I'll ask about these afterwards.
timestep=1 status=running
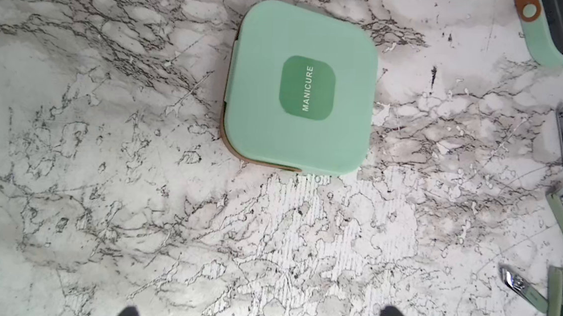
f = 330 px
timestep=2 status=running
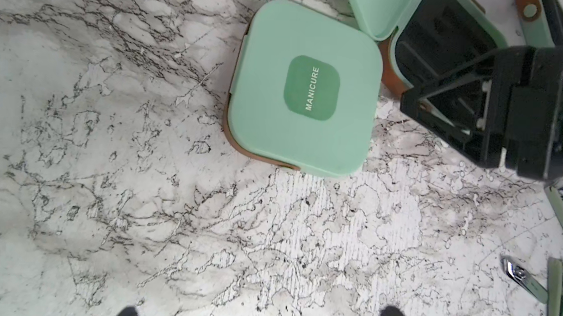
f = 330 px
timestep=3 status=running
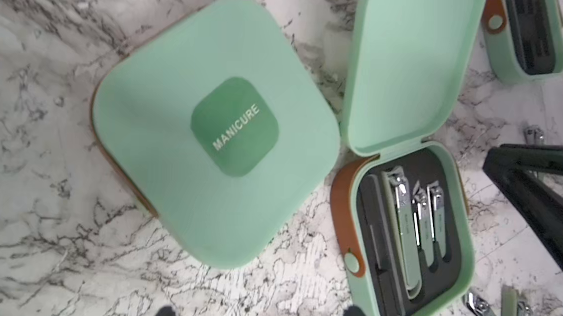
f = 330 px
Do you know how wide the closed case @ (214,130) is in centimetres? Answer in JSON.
{"result_cm": 10.3}
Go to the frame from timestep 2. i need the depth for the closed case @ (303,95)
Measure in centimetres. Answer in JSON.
{"result_cm": 22.9}
